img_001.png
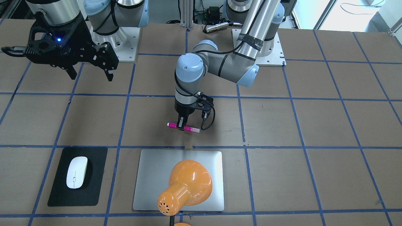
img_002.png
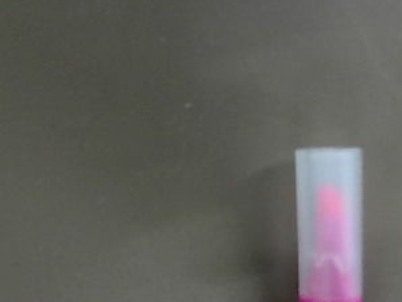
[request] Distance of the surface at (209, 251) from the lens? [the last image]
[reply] I'd estimate 15.8 centimeters.
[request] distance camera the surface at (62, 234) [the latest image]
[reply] Its depth is about 15.8 centimeters.
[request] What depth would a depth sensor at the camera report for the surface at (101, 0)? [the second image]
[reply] 15.2 centimeters from the camera.
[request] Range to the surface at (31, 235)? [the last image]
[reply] I'd estimate 15.8 centimeters.
